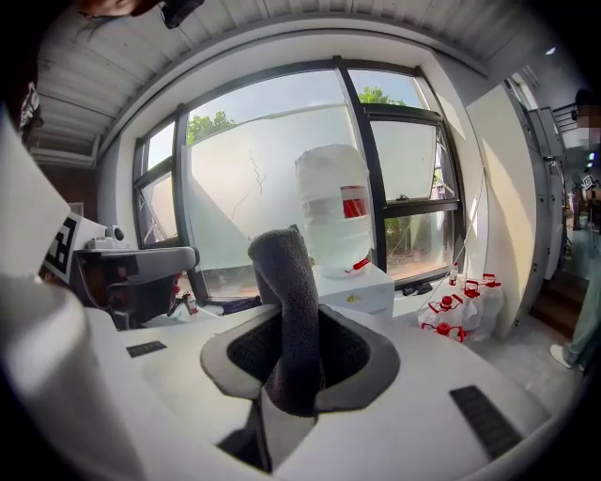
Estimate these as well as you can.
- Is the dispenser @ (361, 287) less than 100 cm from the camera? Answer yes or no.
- Yes.
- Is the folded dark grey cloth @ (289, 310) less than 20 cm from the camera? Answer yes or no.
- Yes.
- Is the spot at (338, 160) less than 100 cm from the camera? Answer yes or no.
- Yes.
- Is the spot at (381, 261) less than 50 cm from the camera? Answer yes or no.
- No.
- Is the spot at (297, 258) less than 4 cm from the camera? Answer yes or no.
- No.
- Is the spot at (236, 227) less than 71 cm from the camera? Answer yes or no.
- No.
